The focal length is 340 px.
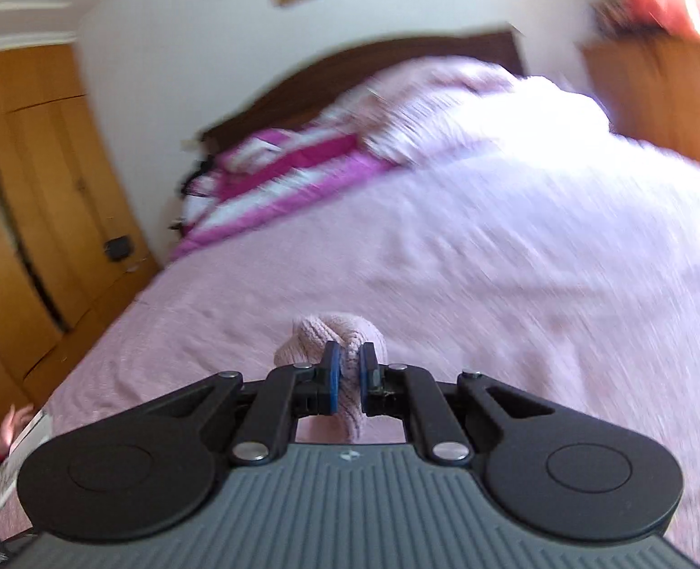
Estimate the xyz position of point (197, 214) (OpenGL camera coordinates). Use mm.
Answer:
(-915, 415, -1849)

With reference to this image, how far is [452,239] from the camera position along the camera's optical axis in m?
0.533

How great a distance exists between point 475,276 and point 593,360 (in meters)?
0.202

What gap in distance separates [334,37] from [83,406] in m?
2.098

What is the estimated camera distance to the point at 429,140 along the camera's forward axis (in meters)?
1.034

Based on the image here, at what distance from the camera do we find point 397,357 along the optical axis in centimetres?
33.0

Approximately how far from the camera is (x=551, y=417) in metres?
0.063

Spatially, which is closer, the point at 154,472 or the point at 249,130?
the point at 154,472

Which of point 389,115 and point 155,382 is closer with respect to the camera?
point 155,382

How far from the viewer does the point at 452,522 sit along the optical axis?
0.134ft

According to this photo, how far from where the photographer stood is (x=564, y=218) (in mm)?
460

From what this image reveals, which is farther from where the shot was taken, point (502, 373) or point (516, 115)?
point (516, 115)

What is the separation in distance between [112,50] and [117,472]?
3.030 metres

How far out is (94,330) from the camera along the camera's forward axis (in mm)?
1768

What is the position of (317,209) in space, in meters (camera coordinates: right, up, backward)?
(-0.106, 0.238, -1.065)

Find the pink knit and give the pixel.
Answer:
[339, 336]

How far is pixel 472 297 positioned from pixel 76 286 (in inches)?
93.06

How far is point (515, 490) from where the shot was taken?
4.4cm
